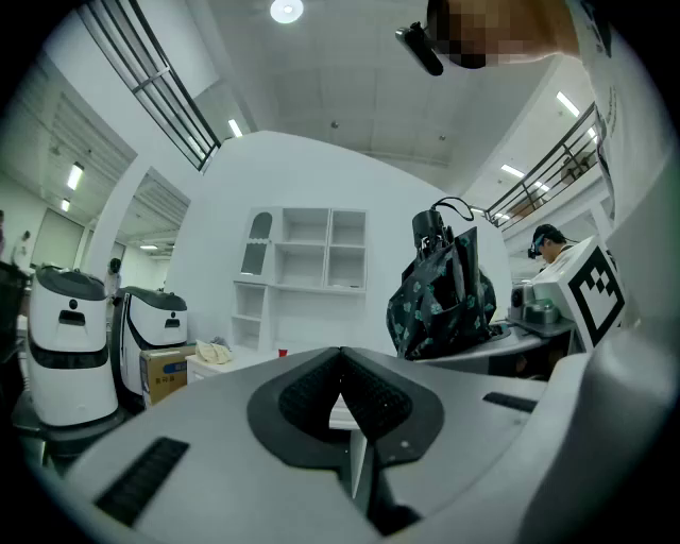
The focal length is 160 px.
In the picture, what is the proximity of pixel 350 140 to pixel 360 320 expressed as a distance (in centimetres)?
489.2

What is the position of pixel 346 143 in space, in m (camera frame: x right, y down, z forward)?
(0.200, -3.711, 3.967)

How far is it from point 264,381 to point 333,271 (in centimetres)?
134.9

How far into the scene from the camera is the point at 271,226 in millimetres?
1254

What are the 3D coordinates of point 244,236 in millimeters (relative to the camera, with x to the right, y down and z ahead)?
(-813, -297, 1243)

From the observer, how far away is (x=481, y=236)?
1.500 m

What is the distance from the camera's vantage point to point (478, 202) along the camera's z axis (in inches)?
130.49

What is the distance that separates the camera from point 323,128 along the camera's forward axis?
339.0 cm

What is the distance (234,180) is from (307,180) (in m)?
1.072

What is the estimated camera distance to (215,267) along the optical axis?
4.850ft

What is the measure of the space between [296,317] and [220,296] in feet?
2.788

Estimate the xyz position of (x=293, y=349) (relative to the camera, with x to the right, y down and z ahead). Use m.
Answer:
(-0.395, 0.668, 1.267)

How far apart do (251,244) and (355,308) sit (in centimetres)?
102.2

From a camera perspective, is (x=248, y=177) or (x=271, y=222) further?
(x=248, y=177)

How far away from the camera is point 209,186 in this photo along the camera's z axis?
1.792 meters

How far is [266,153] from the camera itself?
1.860m

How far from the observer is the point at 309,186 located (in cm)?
165.7

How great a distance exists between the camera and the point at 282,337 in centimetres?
129.5

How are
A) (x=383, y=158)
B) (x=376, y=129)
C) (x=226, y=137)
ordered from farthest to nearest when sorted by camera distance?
(x=383, y=158)
(x=376, y=129)
(x=226, y=137)

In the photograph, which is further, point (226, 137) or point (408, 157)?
point (408, 157)

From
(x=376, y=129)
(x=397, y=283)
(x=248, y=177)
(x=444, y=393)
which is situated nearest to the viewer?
(x=444, y=393)

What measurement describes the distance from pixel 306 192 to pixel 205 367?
1.744 m

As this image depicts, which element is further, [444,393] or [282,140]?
[282,140]
